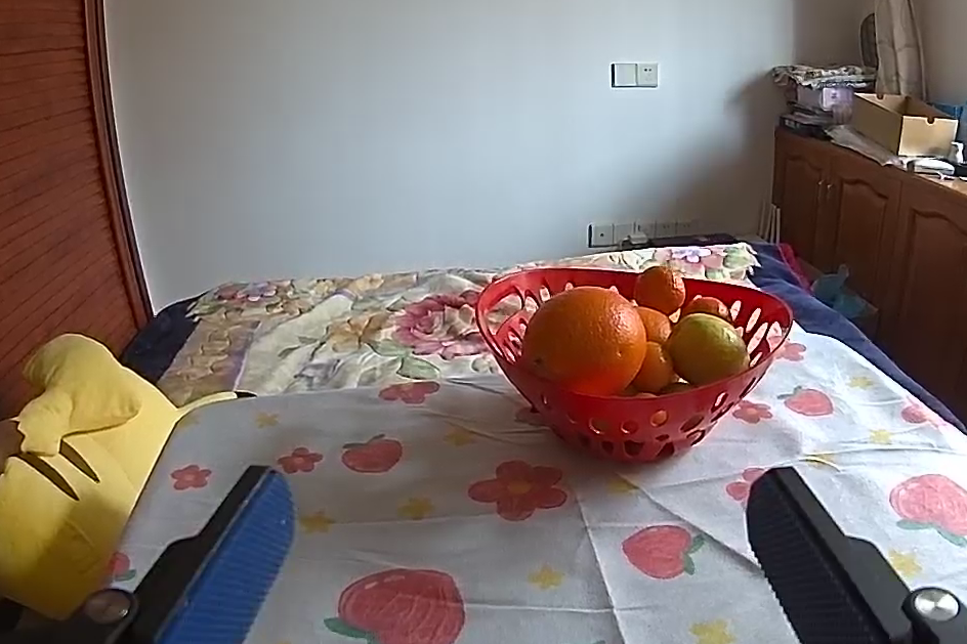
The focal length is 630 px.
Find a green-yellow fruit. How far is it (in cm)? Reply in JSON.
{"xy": [708, 350], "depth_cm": 44.5}
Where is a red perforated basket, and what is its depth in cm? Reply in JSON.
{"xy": [622, 429], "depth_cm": 40.7}
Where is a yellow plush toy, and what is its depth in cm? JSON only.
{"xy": [30, 512], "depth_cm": 44.3}
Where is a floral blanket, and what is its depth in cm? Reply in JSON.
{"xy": [275, 337], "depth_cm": 118.9}
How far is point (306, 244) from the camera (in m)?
2.198
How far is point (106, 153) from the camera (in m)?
1.050
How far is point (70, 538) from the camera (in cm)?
46.7
